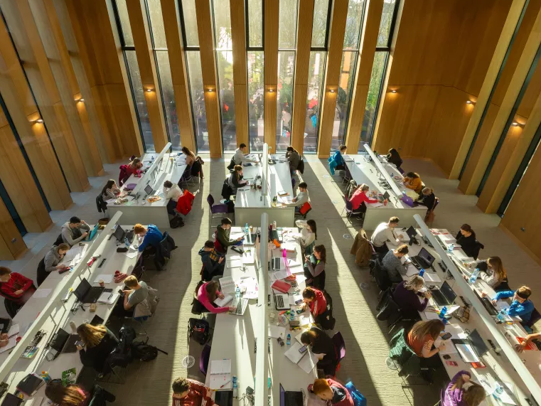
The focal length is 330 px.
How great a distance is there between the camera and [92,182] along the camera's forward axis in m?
11.7

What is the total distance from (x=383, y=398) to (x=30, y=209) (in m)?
9.39

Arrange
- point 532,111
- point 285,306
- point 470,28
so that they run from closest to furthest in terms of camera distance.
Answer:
point 285,306, point 532,111, point 470,28

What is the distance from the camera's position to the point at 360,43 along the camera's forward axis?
11.6 metres

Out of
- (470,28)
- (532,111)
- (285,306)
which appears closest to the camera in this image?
(285,306)

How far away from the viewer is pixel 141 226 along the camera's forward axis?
7335mm

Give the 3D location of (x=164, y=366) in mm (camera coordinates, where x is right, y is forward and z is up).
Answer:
(-1891, 5856, -2916)

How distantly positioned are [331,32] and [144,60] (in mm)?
6387

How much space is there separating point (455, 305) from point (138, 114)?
39.5 ft

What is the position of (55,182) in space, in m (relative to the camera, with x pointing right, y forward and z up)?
(-6.35, 9.76, 0.60)

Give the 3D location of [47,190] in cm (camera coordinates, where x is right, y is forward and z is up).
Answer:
(-651, 961, 34)

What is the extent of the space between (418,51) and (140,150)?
10734 millimetres

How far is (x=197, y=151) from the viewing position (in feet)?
44.4

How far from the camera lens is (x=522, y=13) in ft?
31.0

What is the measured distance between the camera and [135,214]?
354 inches

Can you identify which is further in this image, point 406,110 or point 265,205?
point 406,110

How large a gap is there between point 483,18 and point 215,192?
390 inches

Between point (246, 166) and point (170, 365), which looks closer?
point (170, 365)

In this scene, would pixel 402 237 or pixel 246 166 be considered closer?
pixel 402 237

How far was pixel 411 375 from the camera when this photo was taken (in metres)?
5.68

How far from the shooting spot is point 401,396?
551 cm

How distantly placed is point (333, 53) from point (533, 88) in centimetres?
575

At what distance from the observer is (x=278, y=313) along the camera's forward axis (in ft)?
18.5
